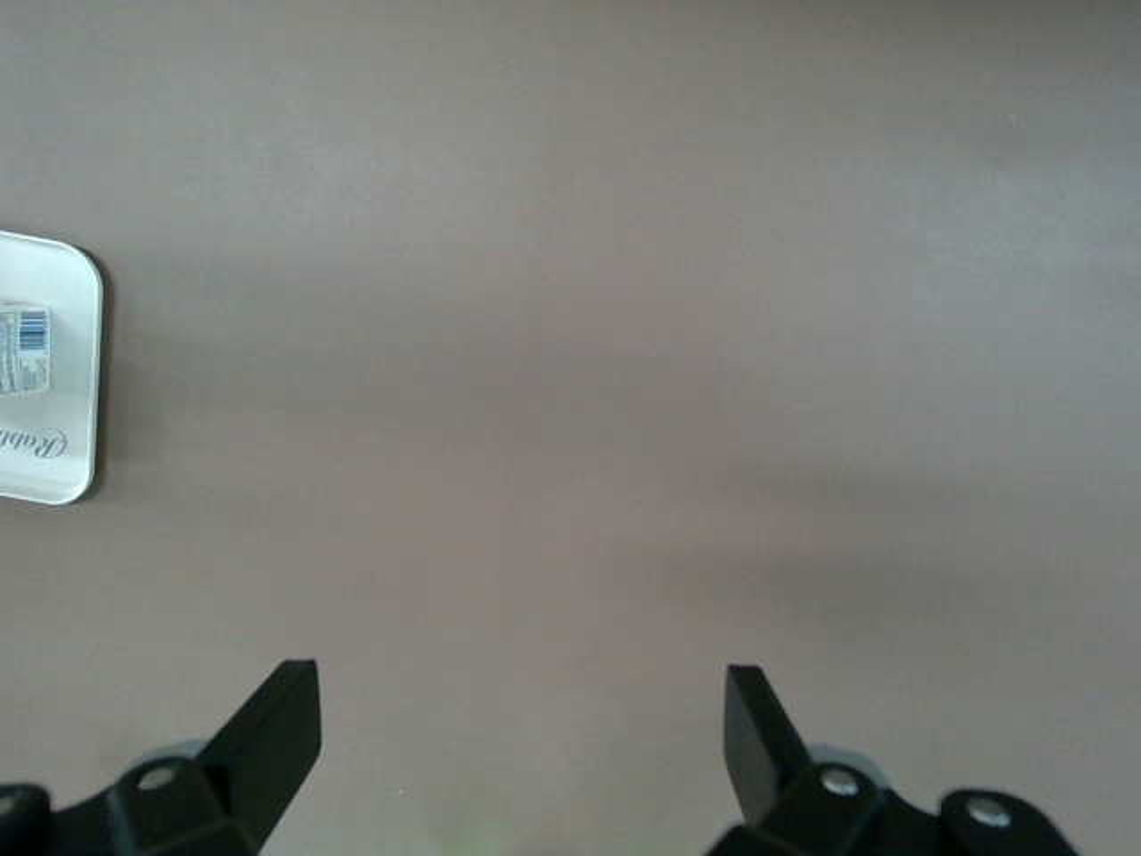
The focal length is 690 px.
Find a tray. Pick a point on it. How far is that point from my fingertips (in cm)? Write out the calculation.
Where the fingertips would meet: pixel (529, 682), depth ~ 16.4 cm
Tray: pixel (50, 469), depth ~ 58.0 cm
Forward = object depth - fingertip depth = 58.0 - 16.4 = 41.6 cm
Right of the fingertips ~ -43.4 cm
Down from the fingertips ~ -2.7 cm
Distance = sqrt(forward**2 + right**2 + down**2) = sqrt(41.6**2 + (-43.4)**2 + (-2.7)**2) = 60.2 cm
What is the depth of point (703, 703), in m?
0.624
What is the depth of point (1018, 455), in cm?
57.6
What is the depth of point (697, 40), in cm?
51.6
